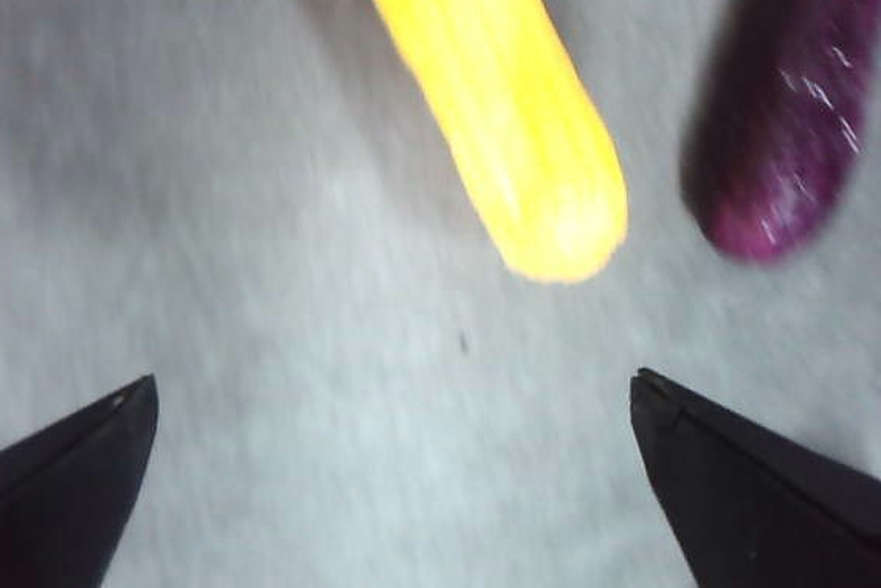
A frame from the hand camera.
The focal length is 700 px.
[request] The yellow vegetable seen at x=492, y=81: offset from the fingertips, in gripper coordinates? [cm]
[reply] 2.6 right, then 4.9 up, then 8.1 forward
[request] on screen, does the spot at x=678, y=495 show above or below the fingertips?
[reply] below
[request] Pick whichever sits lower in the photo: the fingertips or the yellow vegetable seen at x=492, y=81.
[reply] the fingertips
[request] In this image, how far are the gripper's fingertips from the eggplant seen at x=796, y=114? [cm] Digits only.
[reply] 15.7
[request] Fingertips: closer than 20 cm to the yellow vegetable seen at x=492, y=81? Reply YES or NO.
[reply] YES
